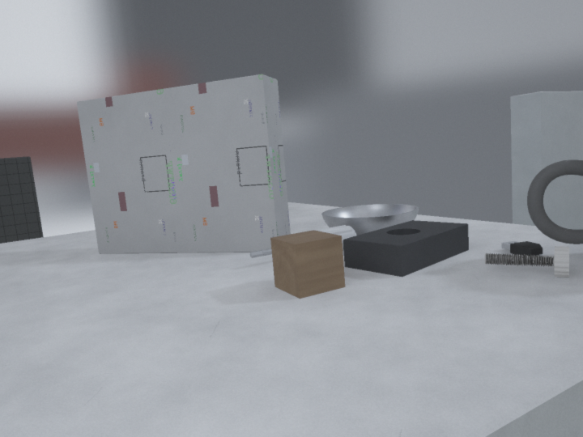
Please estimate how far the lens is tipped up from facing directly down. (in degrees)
82°

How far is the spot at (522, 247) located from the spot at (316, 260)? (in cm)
16 cm

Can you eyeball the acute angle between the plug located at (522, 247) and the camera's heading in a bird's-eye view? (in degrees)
13°

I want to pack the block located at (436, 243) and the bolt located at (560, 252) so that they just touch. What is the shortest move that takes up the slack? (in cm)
4 cm

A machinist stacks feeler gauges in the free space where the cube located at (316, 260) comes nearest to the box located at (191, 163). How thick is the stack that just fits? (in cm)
10 cm

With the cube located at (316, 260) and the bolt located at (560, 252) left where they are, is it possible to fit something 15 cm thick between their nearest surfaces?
No

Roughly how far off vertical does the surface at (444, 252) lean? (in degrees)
0°

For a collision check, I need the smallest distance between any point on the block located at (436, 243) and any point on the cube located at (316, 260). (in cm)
3 cm

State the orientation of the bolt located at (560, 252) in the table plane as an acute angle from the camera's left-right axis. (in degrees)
30°

